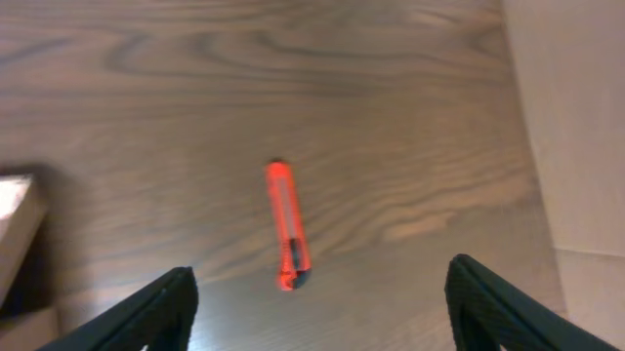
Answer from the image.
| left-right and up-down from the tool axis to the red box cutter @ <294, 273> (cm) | 1.9 to the left, 18.6 down |
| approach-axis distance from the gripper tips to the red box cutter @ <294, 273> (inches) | 8.4 |
